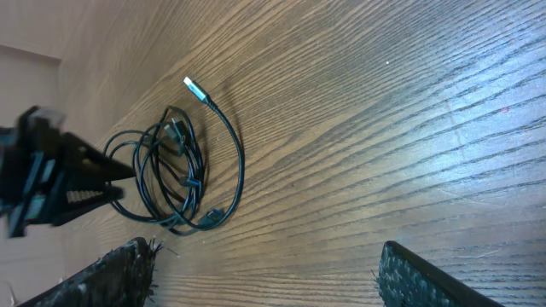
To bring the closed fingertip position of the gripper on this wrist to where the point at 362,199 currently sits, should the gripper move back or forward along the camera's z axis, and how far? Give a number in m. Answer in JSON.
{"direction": "forward", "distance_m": 0.106}

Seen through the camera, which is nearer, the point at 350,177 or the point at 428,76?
the point at 428,76

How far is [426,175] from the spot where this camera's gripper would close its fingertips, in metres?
0.127

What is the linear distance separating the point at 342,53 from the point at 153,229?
0.367 metres

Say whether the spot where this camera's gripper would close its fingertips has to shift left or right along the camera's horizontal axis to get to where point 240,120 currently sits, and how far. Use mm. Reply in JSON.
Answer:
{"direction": "left", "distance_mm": 32}

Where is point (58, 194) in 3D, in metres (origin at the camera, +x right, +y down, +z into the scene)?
(-0.195, 0.039, 0.251)

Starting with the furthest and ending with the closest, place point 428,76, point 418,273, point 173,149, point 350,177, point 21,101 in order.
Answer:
point 21,101 > point 173,149 > point 350,177 > point 428,76 > point 418,273

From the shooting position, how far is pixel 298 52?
0.798ft

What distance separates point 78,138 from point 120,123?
0.833 feet

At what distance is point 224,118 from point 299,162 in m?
0.098

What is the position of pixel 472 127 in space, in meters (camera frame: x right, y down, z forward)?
(0.116, -0.014, 0.157)

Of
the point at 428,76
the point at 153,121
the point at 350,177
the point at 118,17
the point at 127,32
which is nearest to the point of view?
the point at 428,76

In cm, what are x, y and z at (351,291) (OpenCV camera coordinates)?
(6.0, 10.4, 20.5)

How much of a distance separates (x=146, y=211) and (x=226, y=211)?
0.204m

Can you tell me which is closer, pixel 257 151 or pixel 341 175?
pixel 341 175

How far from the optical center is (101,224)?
58.3cm

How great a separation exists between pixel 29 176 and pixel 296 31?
0.862 ft

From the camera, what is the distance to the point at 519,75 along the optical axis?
0.144 metres

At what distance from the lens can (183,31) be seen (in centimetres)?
37.5

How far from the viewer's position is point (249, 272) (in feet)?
0.912

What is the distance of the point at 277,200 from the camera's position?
0.836 feet

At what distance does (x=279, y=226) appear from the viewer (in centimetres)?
25.3

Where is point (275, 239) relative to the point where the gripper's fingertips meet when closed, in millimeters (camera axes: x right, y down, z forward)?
(5, 46, 161)

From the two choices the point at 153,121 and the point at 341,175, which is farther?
the point at 153,121

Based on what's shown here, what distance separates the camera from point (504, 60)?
0.149 meters

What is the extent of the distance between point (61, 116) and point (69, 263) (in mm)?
446

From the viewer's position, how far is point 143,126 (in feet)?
1.486
